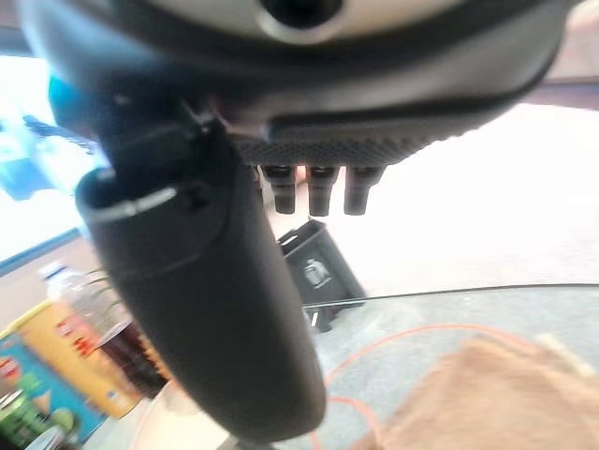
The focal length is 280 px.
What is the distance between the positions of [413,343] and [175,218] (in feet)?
0.825

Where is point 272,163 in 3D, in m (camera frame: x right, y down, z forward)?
(-0.007, -0.019, 0.078)

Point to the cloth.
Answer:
(487,395)

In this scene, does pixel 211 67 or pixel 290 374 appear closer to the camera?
pixel 211 67

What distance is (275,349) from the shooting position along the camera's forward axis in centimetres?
6.9

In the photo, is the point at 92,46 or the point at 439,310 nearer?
the point at 92,46

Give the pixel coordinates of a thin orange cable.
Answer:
(374, 348)

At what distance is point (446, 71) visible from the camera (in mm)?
45

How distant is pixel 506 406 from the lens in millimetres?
170

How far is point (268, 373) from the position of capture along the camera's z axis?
0.233ft

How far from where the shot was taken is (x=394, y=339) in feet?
0.866

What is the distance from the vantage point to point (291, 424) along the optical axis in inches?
3.30

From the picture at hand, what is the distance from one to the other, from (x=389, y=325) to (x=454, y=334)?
0.206 feet

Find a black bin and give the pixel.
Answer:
[318, 272]

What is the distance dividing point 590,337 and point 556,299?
0.120 feet

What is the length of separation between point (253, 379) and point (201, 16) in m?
0.073

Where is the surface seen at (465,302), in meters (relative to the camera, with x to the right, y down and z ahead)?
(0.149, 0.062, 0.254)

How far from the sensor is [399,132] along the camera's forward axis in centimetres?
5.9

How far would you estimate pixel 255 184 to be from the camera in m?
0.068

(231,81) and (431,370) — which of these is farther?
(431,370)
